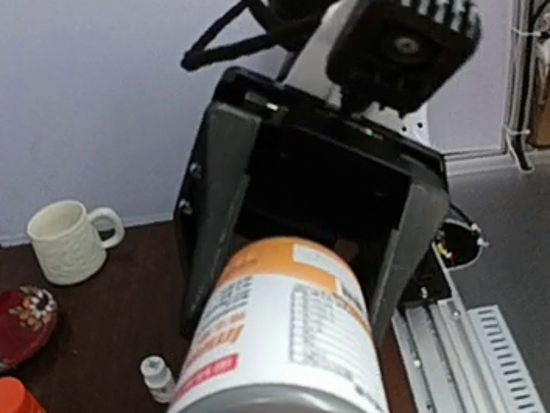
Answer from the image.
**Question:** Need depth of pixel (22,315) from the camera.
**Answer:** approx. 65.6 cm

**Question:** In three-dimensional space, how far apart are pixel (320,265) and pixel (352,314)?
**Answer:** approx. 2.1 cm

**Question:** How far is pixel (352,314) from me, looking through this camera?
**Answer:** approx. 13.2 cm

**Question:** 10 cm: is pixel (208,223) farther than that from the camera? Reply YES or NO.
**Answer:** YES

